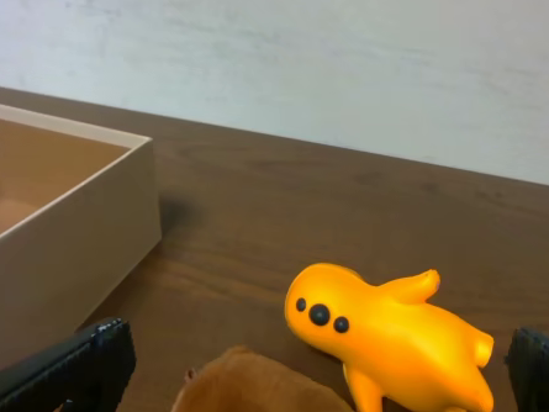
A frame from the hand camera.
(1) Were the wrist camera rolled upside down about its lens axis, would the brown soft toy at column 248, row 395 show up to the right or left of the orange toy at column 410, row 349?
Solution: Right
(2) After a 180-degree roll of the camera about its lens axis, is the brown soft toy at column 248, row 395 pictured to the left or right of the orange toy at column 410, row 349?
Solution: Right
